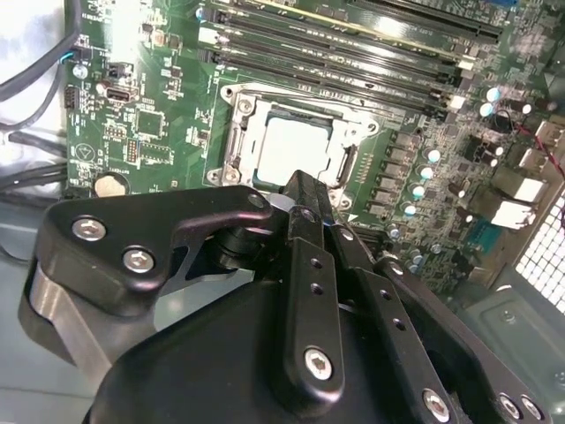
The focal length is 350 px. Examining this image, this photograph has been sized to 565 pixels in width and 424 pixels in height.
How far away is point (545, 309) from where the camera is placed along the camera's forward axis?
21.0 cm

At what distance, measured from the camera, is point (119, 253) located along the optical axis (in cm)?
7.0

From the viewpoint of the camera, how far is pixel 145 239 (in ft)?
0.25

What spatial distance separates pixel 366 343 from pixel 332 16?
186mm

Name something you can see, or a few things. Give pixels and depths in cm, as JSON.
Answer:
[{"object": "cpu", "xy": [297, 150], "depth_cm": 22.7}]

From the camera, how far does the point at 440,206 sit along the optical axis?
0.26 metres

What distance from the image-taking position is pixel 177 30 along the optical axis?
0.660ft

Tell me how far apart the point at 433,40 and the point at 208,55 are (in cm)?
13.2

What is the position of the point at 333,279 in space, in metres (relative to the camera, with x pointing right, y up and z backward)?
(0.013, -0.018, -0.090)

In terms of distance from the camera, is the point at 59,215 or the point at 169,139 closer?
the point at 59,215

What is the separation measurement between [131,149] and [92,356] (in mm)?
190

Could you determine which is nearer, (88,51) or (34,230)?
(88,51)

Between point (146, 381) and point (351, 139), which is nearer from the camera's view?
point (146, 381)

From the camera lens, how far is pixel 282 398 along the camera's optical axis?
6.1 centimetres

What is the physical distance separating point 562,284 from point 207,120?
237 mm

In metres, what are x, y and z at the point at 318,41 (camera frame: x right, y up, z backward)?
(0.022, 0.099, -0.204)

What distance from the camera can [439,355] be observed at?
0.10 meters

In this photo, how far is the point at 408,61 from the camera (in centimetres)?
21.0
